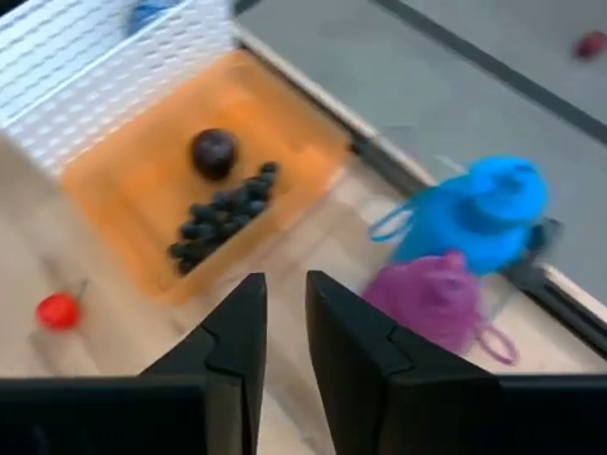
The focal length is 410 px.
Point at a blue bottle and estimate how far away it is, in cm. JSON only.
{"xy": [474, 215], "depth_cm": 26.3}
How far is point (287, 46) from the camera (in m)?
1.706
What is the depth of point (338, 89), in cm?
159.3
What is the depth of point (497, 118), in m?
1.479
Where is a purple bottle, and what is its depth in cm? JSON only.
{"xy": [424, 291], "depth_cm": 23.5}
